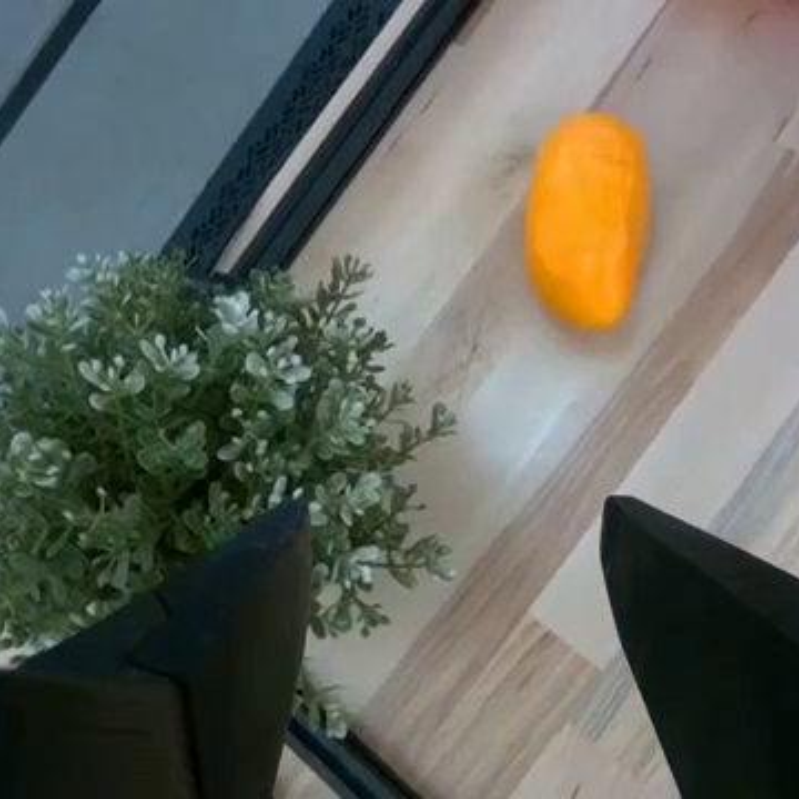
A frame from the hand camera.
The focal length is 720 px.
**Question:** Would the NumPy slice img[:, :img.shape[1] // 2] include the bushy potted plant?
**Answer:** Yes.

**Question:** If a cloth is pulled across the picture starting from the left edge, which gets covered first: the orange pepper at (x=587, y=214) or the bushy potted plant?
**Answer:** The bushy potted plant.

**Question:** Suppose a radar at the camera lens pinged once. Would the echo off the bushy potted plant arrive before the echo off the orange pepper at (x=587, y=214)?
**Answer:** Yes.

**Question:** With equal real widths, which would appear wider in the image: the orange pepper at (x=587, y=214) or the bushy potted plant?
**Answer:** The bushy potted plant.

